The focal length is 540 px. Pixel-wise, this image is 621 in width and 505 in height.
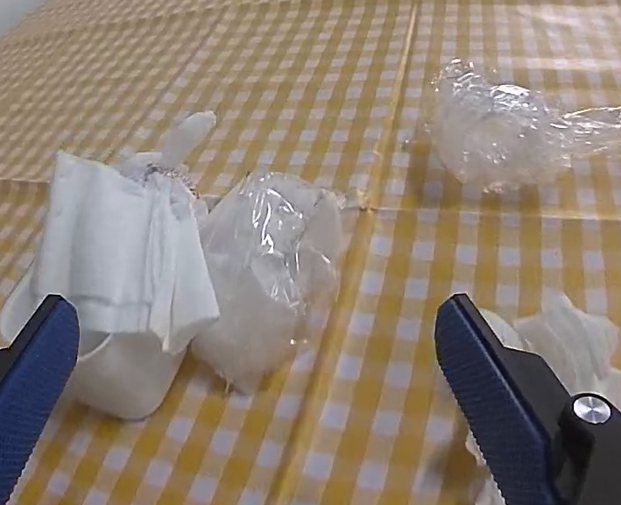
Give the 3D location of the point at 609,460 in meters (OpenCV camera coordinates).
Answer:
(0.048, 0.035, 0.072)

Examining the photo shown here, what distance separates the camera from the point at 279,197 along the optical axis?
0.240m

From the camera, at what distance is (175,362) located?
23.1cm

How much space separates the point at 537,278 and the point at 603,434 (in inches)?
6.82

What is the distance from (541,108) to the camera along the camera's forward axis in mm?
257

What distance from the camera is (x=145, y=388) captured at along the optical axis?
217 mm

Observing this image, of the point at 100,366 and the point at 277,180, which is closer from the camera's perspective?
the point at 100,366

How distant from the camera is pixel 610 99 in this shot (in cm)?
30.9

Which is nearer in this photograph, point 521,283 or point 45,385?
point 45,385

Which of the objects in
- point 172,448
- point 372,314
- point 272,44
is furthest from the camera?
point 272,44

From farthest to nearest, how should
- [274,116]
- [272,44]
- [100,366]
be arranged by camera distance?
[272,44], [274,116], [100,366]

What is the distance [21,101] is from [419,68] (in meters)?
0.390

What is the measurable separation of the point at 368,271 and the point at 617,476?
0.197 meters

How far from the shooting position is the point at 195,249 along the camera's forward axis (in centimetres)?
21.6

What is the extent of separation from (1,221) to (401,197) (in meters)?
0.280

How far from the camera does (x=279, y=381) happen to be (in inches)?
9.19

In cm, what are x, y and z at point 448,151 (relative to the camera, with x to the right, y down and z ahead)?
(7.2, -5.1, 27.1)

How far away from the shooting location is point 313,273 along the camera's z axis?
0.754 feet

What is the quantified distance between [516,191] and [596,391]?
135mm

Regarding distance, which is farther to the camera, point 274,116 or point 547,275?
point 274,116

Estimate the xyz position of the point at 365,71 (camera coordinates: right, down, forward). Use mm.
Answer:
(42, -131, 378)

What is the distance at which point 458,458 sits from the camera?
19.5 cm

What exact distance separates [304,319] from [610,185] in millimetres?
182
